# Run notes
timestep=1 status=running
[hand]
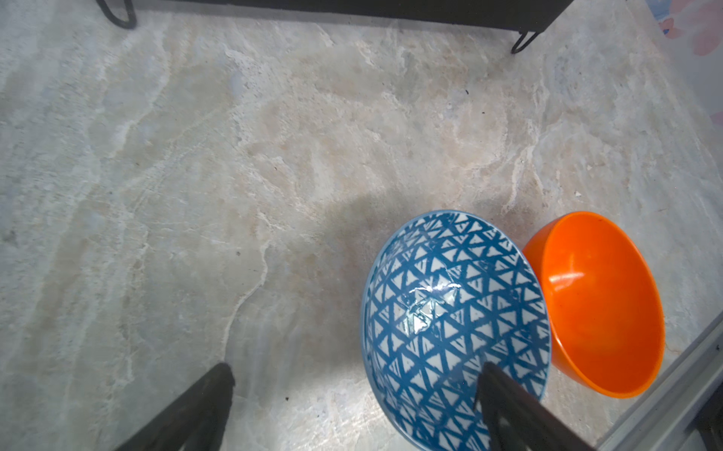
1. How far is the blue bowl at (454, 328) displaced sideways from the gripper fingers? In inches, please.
2.8 inches to the right
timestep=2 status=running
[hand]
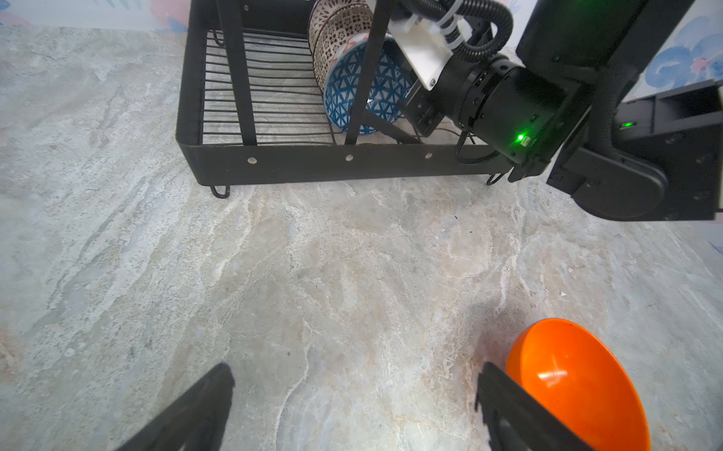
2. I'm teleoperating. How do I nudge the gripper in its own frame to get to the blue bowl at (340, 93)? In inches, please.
0.6 inches to the left; 3.5 inches up; 10.6 inches forward
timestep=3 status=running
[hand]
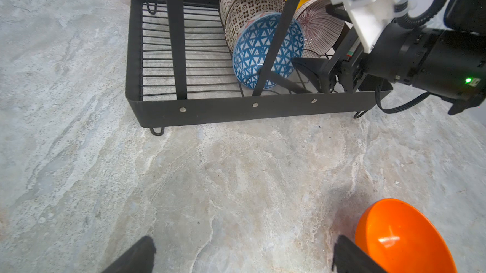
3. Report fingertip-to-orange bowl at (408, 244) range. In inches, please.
10.7 inches
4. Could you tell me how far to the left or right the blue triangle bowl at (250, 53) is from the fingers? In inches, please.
0.5 inches to the right
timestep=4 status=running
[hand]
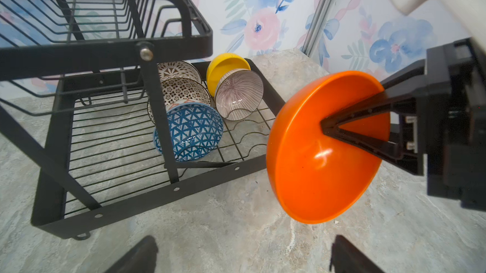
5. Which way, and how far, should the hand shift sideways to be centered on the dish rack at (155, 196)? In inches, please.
4.8 inches to the left
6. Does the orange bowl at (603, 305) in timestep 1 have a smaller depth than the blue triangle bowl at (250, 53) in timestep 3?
yep
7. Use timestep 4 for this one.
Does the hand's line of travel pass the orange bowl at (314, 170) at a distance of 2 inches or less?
nope
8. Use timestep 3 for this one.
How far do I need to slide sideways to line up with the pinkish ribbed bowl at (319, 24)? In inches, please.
6.4 inches to the right
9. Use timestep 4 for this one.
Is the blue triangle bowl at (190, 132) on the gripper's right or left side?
left
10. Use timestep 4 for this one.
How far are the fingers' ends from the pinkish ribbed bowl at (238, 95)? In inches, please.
15.2 inches
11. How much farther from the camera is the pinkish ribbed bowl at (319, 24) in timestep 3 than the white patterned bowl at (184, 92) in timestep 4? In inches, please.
3.0 inches
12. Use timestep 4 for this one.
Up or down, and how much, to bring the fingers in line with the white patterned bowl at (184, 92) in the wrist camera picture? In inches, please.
0.5 inches up
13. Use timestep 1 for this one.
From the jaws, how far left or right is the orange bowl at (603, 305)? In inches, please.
7.9 inches to the right
